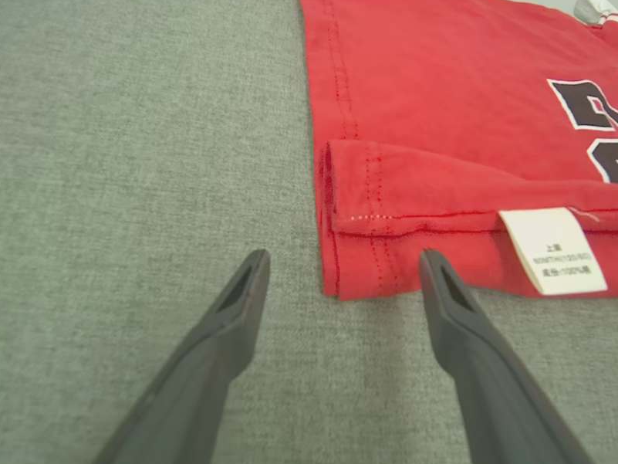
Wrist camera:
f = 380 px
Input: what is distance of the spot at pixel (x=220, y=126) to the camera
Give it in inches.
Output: 5.4 in
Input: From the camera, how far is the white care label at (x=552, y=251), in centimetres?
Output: 10.9 cm
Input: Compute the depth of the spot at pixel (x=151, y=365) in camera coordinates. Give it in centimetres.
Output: 10.0 cm
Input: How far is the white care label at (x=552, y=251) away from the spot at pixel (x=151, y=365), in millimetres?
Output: 118 mm
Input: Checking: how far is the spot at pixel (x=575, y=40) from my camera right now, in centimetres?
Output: 24.2 cm
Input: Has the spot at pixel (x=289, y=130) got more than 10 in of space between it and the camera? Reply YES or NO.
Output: NO
